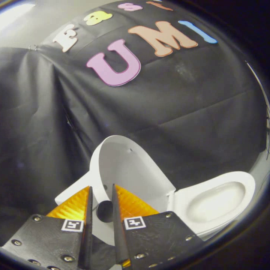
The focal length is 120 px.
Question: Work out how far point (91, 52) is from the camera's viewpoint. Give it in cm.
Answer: 61.5

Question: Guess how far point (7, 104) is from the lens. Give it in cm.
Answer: 32.9

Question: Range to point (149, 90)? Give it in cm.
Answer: 65.6

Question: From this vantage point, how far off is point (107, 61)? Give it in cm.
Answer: 63.2

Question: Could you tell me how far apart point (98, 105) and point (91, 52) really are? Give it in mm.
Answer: 442

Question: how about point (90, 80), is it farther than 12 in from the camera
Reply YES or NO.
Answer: YES

